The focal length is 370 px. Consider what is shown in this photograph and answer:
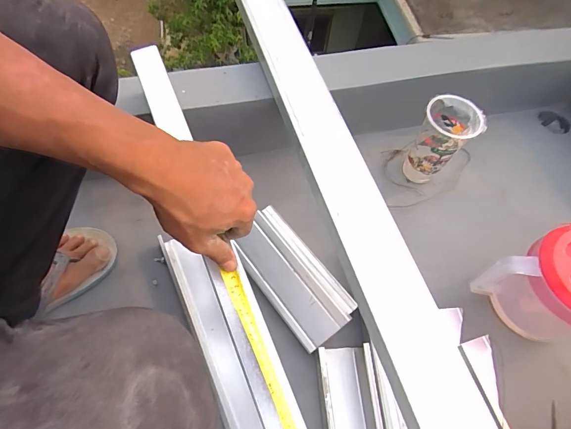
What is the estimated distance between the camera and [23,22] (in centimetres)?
28.6

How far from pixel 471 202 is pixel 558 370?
312 mm

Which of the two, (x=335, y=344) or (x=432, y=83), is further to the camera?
(x=432, y=83)

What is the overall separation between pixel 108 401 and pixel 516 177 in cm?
84.8

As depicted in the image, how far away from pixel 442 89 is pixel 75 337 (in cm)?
69.4

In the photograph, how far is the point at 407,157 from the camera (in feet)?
2.267

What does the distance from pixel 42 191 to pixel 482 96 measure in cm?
79.2

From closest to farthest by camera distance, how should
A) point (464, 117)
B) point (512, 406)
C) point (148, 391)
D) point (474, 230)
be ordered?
point (148, 391), point (512, 406), point (464, 117), point (474, 230)

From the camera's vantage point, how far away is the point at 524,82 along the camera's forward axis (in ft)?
2.497

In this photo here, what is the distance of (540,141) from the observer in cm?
84.3

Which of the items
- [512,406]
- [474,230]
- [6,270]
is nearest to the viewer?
[6,270]

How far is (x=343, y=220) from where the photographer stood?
464 millimetres

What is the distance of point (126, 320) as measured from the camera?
0.201 m

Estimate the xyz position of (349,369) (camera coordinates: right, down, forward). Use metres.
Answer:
(0.097, 0.236, 0.558)

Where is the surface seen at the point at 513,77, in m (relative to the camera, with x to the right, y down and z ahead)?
(0.462, -0.277, 0.743)

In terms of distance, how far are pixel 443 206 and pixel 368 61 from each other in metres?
0.308

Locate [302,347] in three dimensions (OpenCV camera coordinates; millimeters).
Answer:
(25, 191, 529)

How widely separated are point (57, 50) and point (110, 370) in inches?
10.48

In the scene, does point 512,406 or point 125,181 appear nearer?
point 125,181

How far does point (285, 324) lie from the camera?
0.551m

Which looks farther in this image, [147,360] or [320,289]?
[320,289]

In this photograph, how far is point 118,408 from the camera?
0.166 meters

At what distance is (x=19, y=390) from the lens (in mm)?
168
